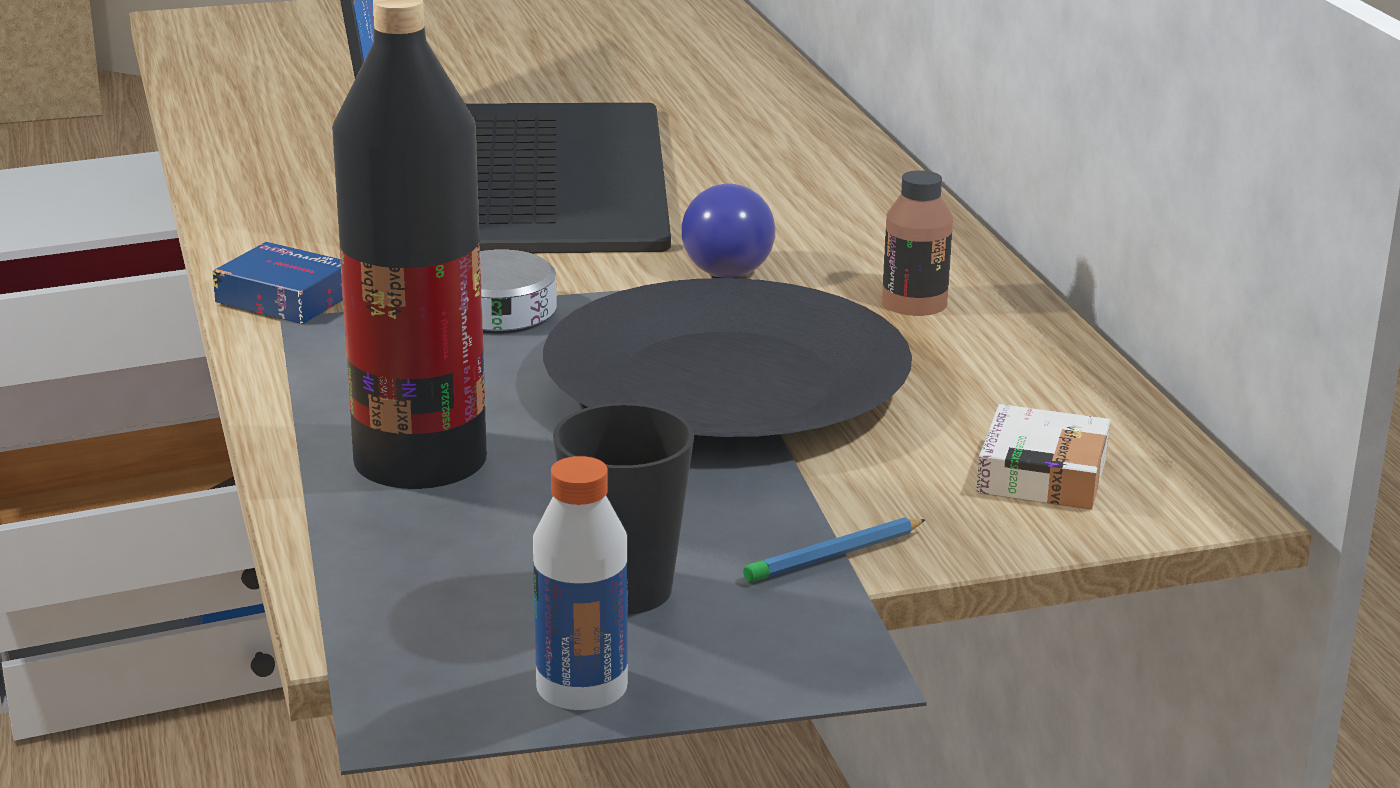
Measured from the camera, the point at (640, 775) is 249 centimeters away.
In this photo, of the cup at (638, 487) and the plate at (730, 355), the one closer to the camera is the cup.
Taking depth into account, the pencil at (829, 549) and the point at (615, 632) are 20 centimeters apart.
